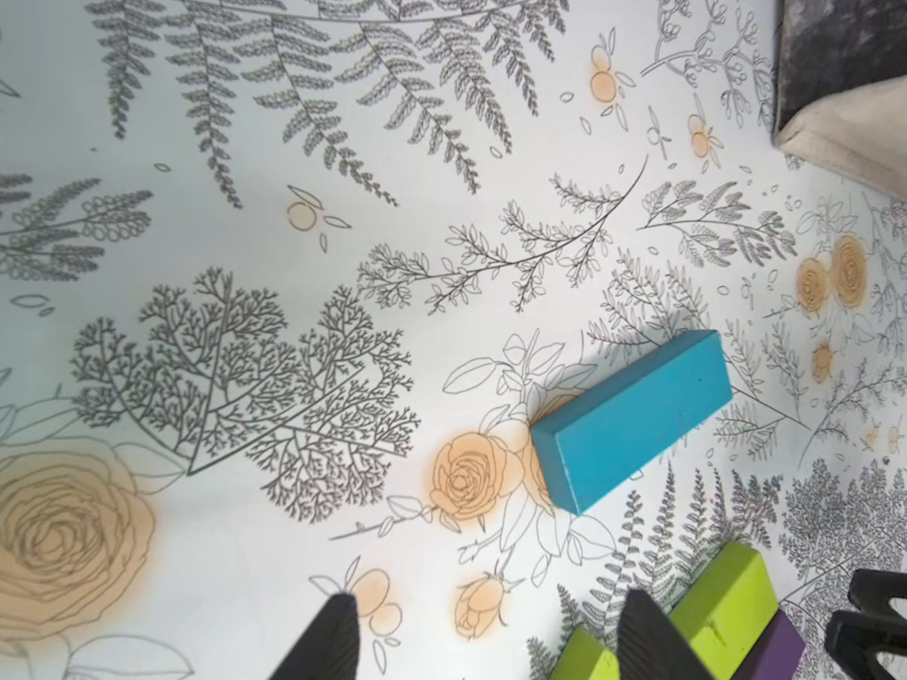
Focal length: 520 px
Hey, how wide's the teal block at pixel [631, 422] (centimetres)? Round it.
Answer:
3 cm
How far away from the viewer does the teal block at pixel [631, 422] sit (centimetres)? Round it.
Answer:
18 cm
